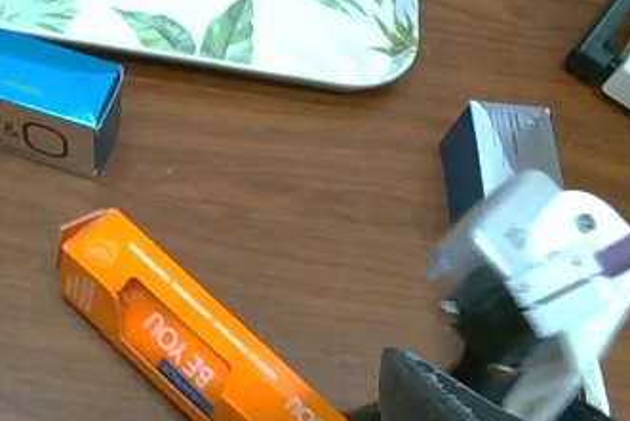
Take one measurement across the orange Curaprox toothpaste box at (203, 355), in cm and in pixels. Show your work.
True span ≈ 4.7 cm
Edges: (166, 396), (236, 320)
Span in pixels = √((236 − 166)² + (396 − 320)²) = 103 px
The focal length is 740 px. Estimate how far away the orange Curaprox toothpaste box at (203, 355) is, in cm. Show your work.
Distance from the camera = focal length × true span / span in pixels = 740 × 4.7 / 103 = 33.8 cm
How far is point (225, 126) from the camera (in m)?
0.420
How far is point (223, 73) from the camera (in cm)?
43.7
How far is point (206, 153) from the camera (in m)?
0.410
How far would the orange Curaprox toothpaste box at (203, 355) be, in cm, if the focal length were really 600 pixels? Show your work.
Distance from the camera = focal length × true span / span in pixels = 600 × 4.7 / 103 = 27.4 cm
